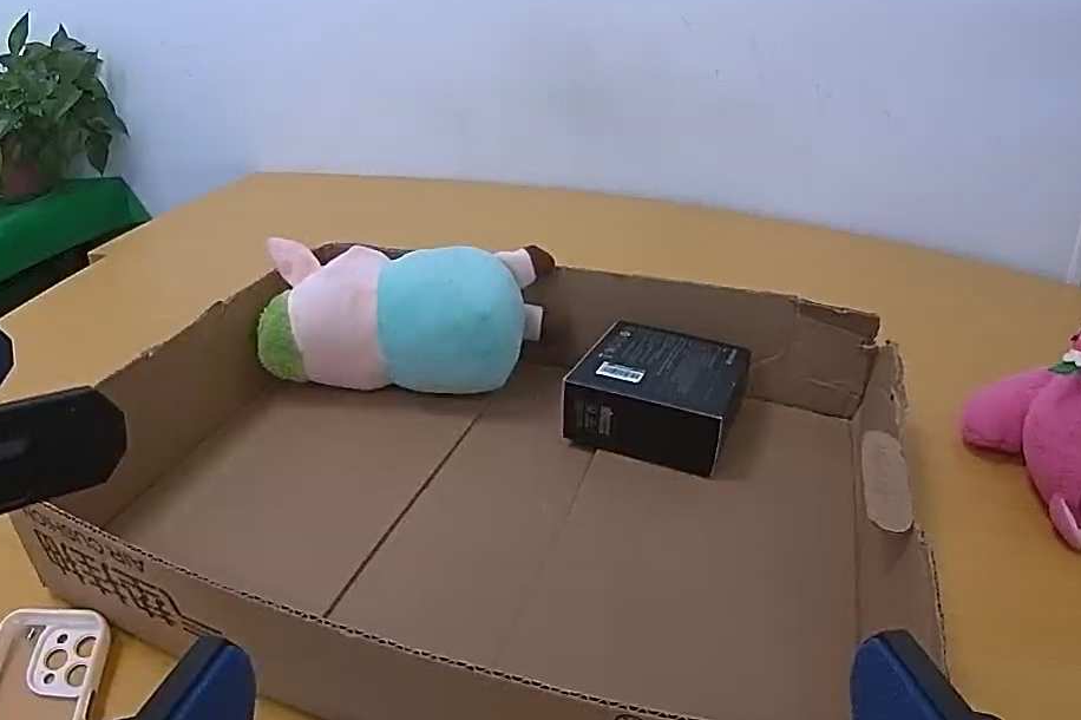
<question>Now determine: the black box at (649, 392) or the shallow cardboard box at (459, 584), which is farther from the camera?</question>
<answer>The black box.</answer>
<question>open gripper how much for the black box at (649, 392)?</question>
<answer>102 millimetres.</answer>
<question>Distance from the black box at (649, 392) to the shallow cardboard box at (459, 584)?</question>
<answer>159 millimetres.</answer>
